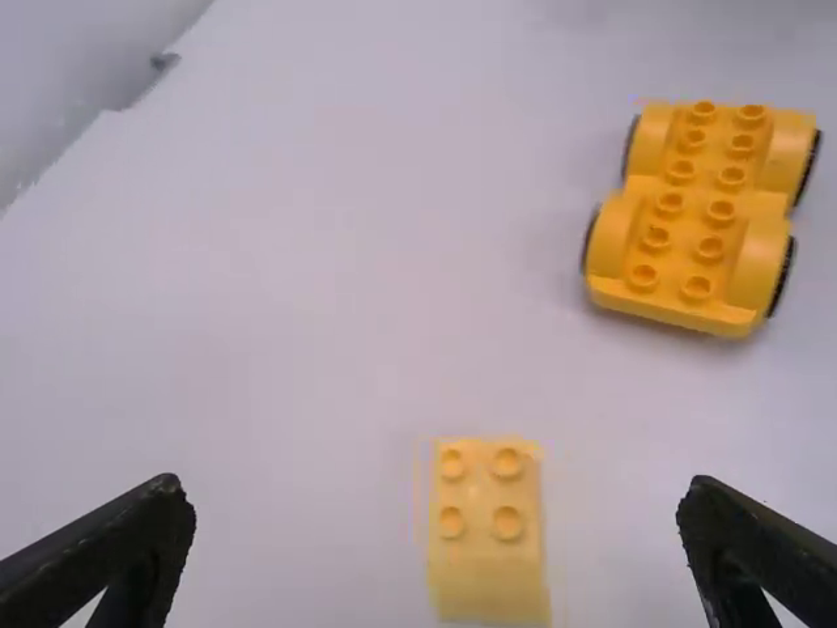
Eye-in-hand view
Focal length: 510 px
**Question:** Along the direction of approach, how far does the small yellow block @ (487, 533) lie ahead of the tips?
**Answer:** 22 millimeters

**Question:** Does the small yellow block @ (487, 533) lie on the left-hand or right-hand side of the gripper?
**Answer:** right

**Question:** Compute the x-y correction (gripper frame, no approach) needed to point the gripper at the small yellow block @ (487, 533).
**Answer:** right by 14 millimeters, then down by 33 millimeters

